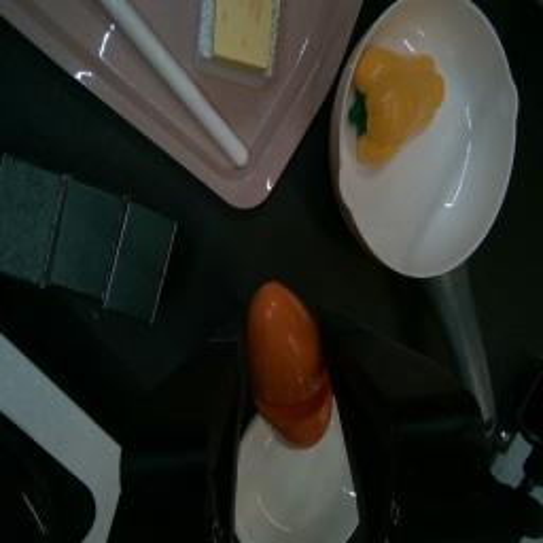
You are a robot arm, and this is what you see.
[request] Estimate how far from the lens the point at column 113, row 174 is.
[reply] 14.6 cm or so.
